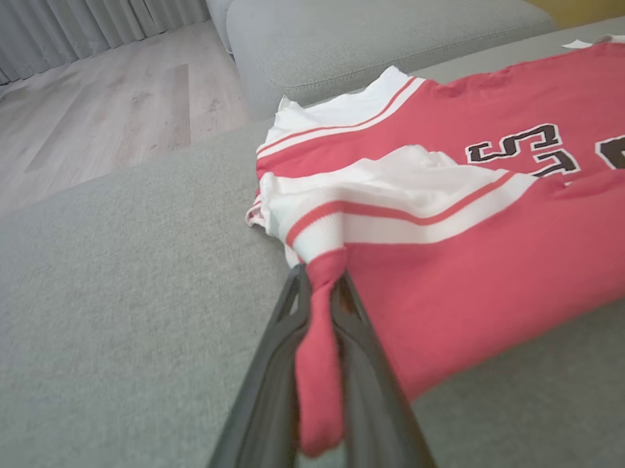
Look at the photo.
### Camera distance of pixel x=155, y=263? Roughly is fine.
Estimated at 0.21 m.

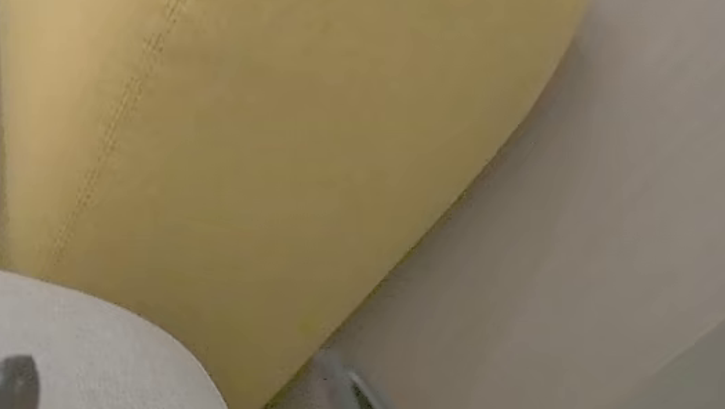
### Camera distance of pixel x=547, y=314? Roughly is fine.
Estimated at 0.53 m.

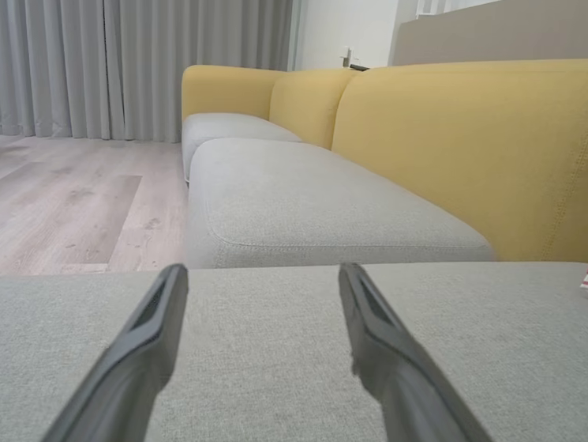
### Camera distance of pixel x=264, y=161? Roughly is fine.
Estimated at 1.10 m.

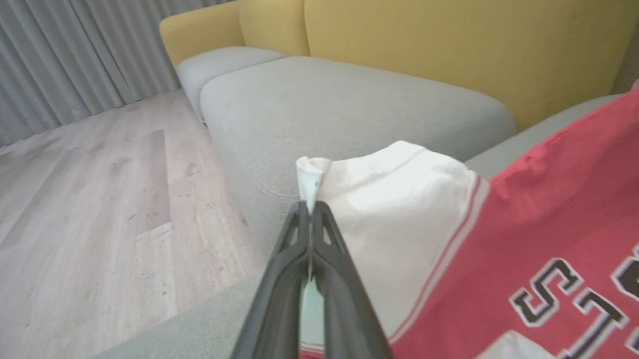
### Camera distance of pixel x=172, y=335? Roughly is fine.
Estimated at 0.23 m.

